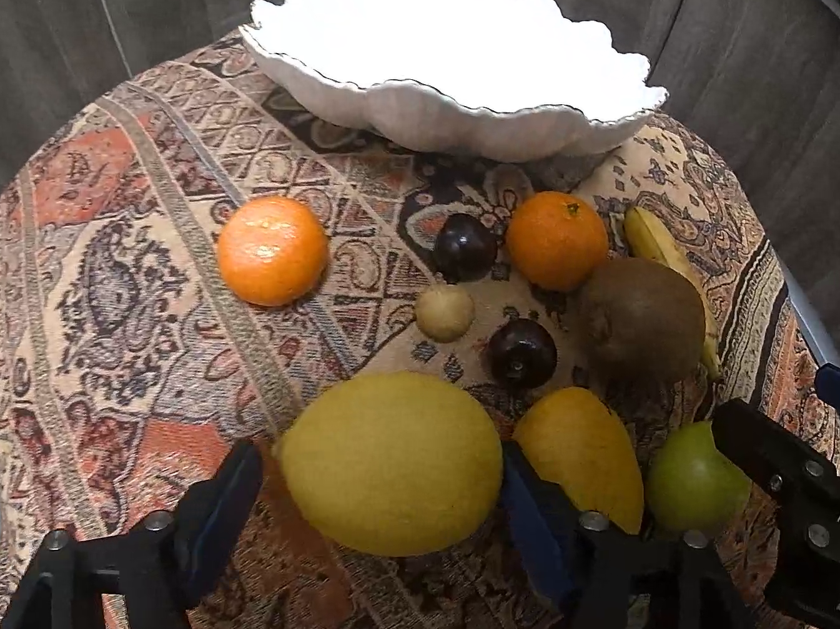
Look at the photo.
1. Width across the round beige fruit, please.
23 mm
2. If I'm looking through this camera, how far away is the lemon?
87 mm
3. Which would the camera see as farther away: the small mango or the white scalloped bowl?
The white scalloped bowl
